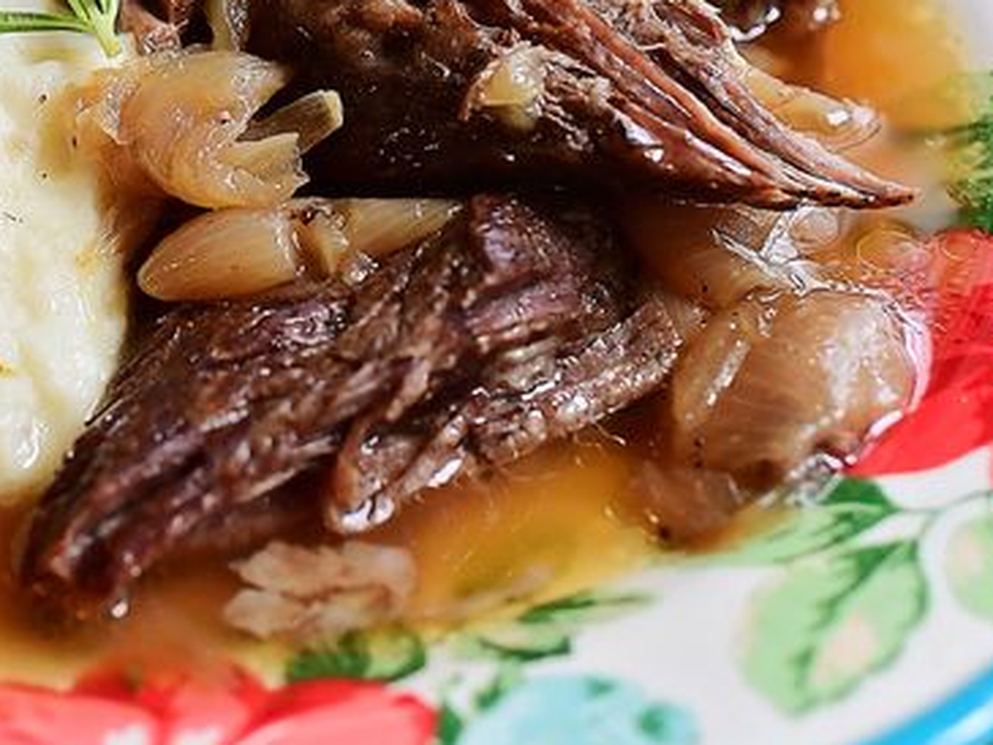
The physical length of the caramelized onion seen at (284,248) comes to roughly 4.0 cm.
The distance from the camera to the caramelized onion seen at (284,248) is 52.3 cm.
